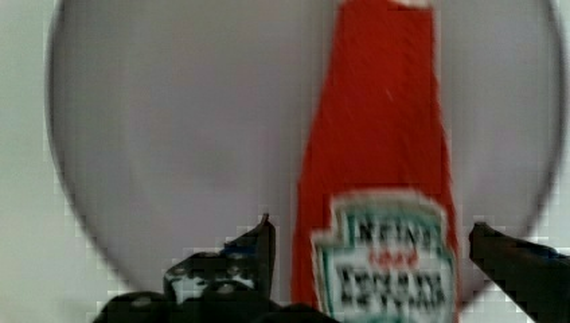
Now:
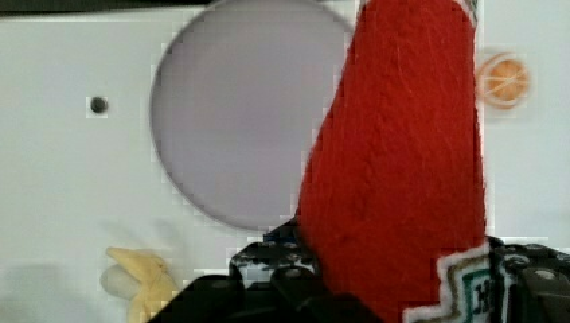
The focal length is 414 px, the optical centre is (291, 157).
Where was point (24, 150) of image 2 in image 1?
out of view
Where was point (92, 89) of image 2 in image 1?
out of view
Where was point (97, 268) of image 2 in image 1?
out of view
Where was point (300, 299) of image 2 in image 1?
on the gripper
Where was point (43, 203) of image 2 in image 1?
out of view
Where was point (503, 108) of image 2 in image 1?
out of view
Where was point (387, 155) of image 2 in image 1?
moved
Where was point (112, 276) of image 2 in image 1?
out of view
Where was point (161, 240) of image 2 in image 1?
out of view
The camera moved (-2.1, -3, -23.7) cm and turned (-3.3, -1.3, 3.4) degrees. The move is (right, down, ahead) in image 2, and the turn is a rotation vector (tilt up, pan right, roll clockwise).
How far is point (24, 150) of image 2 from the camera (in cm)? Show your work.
In image 1: out of view, so can't triangulate
Depth: about 42.1 cm
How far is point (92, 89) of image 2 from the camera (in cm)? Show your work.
In image 1: out of view, so can't triangulate
Depth: about 42.3 cm
